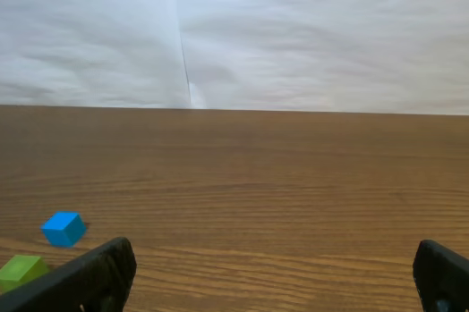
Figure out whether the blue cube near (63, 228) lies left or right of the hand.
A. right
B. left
B
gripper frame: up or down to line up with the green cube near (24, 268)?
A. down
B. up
A
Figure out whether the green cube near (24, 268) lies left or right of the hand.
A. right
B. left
B
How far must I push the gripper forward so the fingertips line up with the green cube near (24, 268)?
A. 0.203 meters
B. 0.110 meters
B
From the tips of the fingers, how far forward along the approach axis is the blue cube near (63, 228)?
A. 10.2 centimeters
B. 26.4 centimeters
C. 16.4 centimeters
C
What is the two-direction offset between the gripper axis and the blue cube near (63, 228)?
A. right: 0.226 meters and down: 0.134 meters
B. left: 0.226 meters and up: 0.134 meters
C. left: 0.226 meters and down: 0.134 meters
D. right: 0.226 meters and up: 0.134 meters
C
